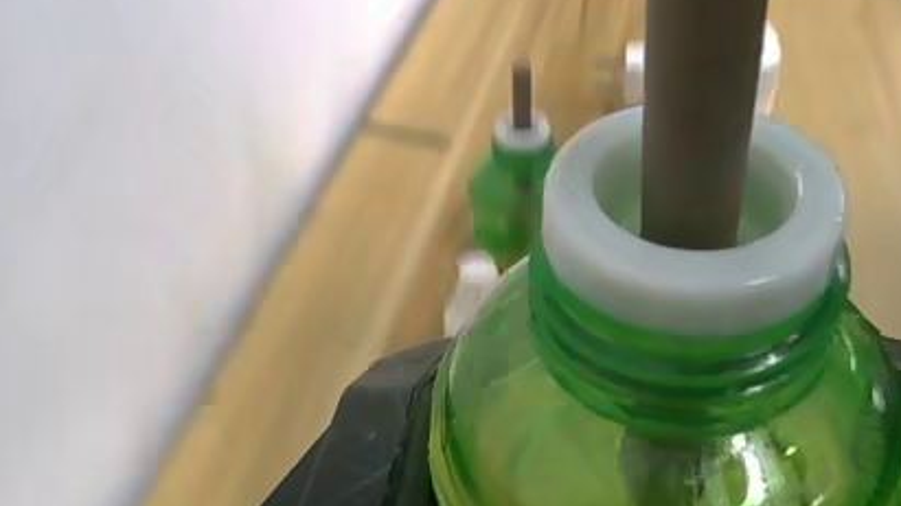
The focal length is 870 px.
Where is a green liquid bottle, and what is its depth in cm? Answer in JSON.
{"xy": [674, 458], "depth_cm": 6.5}
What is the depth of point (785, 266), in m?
0.06
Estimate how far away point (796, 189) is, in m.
0.06
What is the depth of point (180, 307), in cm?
28.7
